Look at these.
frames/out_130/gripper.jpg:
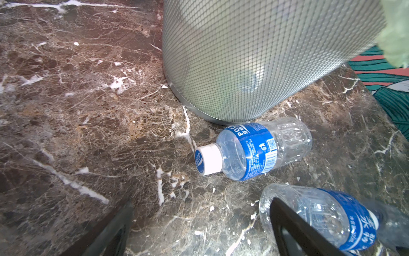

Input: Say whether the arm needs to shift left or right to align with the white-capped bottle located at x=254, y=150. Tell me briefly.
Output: Right for the white-capped bottle located at x=254, y=150.
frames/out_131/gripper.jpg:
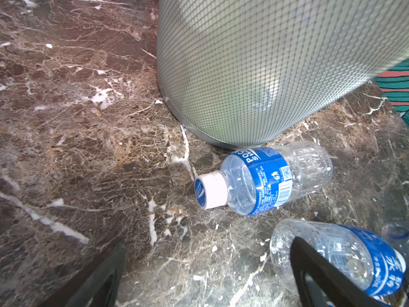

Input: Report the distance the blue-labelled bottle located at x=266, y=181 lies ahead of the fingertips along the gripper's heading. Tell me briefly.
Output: Approximately 66 mm.
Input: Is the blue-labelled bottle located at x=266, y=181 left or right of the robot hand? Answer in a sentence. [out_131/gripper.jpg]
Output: I'd say right.
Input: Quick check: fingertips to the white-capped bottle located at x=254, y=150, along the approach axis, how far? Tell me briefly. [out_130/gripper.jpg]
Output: About 65 mm.
